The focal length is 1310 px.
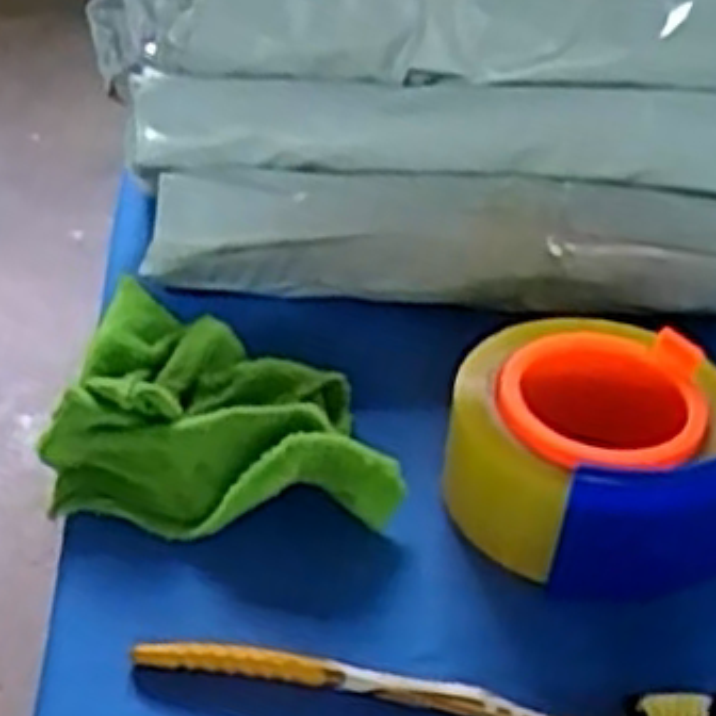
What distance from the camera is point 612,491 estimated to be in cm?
42.0

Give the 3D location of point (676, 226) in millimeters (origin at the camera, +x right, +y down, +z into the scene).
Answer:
(135, -55, 565)

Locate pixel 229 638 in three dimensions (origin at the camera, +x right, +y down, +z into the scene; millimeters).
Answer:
(-42, 91, 420)

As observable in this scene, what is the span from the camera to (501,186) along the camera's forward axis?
1.866 ft

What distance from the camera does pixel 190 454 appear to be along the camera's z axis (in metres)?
0.47

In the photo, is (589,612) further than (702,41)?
No

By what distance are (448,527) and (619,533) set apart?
6.7 cm

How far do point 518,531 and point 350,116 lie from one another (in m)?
0.21

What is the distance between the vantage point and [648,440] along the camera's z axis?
0.44 meters

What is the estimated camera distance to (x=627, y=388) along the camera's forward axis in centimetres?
47.6

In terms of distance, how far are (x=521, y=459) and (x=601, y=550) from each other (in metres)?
0.04

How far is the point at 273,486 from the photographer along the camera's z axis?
17.94 inches

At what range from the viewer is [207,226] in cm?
54.0

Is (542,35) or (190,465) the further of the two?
(542,35)

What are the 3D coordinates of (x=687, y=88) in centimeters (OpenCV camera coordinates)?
(14.3, -11.6, 58.2)

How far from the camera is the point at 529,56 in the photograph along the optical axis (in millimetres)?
580

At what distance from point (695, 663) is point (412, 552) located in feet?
0.34

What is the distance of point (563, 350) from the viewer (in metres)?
0.49

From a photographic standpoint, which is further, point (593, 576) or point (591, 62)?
point (591, 62)

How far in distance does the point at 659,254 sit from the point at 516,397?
0.13 m
